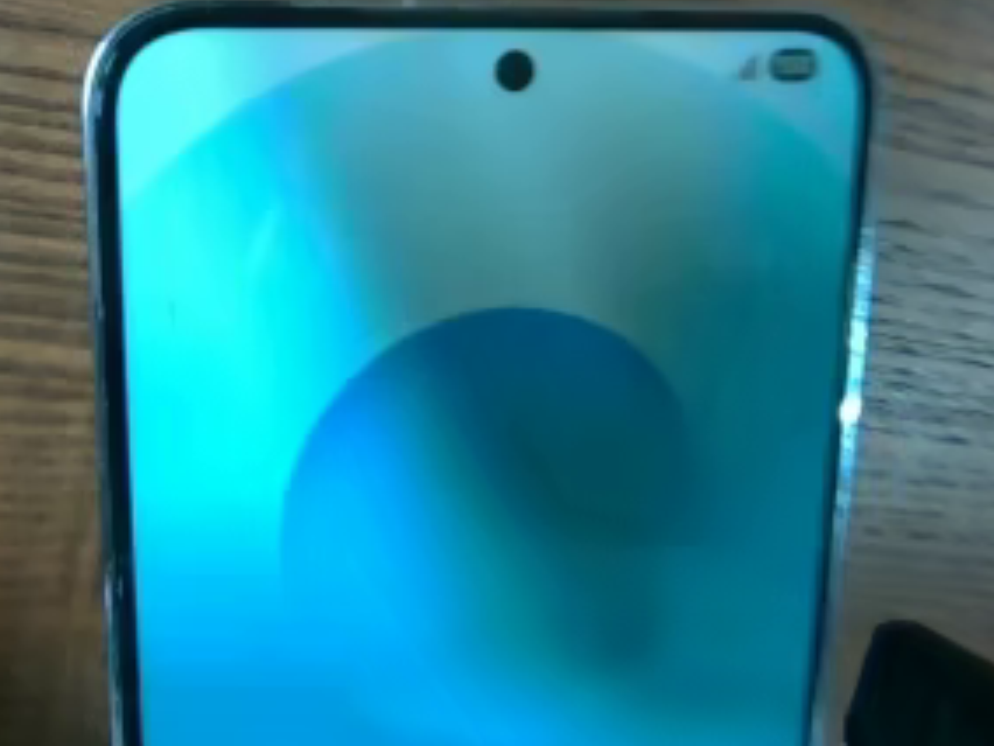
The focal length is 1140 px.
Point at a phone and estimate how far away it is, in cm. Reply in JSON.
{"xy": [481, 243], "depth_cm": 9.2}
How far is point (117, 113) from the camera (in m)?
0.087
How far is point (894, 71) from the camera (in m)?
0.114
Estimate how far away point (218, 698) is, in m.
0.097
